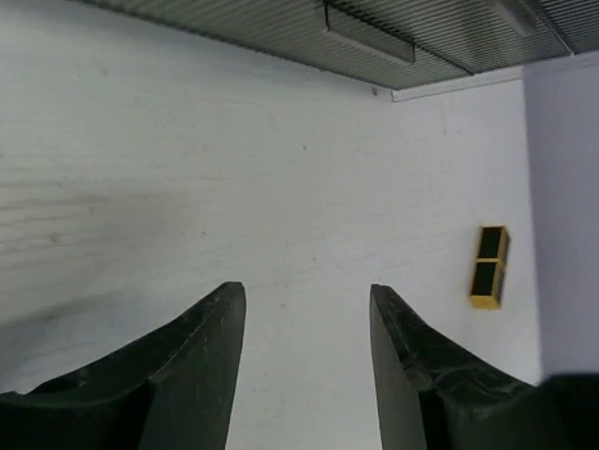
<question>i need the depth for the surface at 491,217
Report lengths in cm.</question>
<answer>51.3 cm</answer>
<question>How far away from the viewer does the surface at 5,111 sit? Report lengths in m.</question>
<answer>0.132 m</answer>
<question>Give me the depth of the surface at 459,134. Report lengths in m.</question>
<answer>0.432 m</answer>
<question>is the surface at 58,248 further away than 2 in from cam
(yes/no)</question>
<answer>yes</answer>
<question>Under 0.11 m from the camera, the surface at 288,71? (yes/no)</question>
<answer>no</answer>
